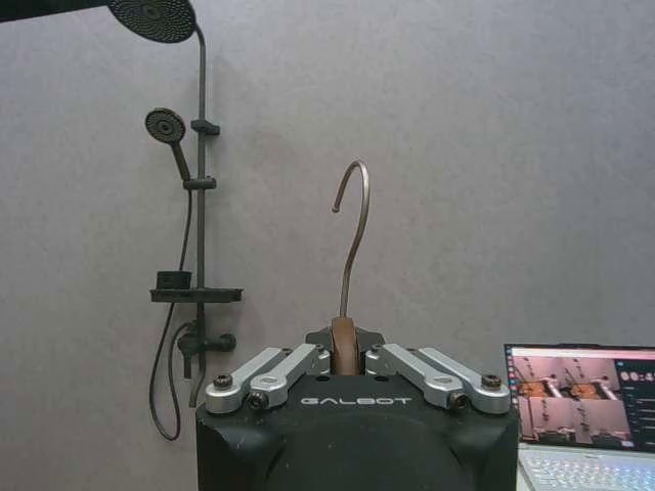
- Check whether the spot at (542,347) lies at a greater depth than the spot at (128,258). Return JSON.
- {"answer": false}
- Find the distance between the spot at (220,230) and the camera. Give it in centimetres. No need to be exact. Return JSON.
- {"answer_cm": 137}
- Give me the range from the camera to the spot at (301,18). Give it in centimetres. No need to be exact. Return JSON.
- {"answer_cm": 133}
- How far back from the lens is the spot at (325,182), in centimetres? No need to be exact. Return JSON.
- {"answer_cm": 129}
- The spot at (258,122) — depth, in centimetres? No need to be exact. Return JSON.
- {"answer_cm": 135}
